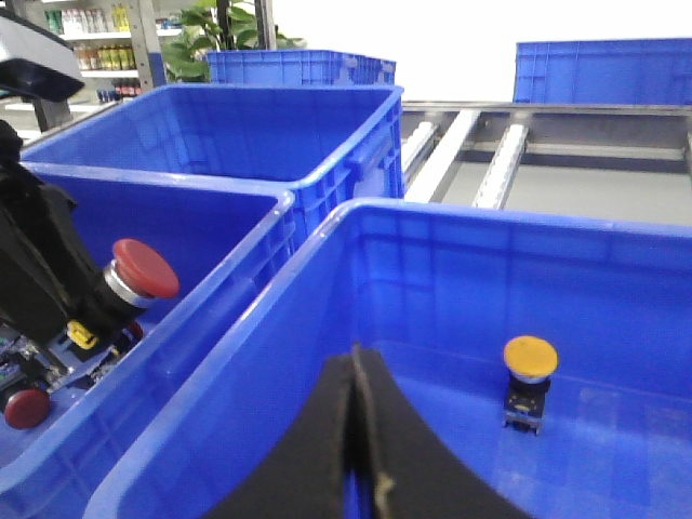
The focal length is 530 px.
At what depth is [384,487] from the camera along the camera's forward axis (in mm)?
68

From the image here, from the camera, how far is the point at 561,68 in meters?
1.304

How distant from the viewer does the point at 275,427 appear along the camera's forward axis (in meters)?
0.375

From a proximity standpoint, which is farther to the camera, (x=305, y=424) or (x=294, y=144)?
(x=294, y=144)

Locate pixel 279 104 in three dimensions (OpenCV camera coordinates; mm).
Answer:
(-96, -217, 811)

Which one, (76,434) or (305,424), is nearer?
(305,424)

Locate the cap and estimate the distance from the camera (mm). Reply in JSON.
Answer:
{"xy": [146, 267], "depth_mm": 252}

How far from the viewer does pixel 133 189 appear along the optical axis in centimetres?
55.5

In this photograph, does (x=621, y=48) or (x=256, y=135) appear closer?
(x=256, y=135)

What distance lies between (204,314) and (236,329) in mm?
48

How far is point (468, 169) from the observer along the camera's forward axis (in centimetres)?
101.0

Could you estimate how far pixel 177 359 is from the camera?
1.143 feet

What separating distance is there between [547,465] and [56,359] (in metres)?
0.350

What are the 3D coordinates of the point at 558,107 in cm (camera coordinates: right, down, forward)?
(40.8, -26.4, 101.5)

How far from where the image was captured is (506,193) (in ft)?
2.782

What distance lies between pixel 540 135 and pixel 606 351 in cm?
68.0

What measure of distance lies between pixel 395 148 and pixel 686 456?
47.6 cm

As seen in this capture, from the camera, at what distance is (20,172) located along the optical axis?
0.278m
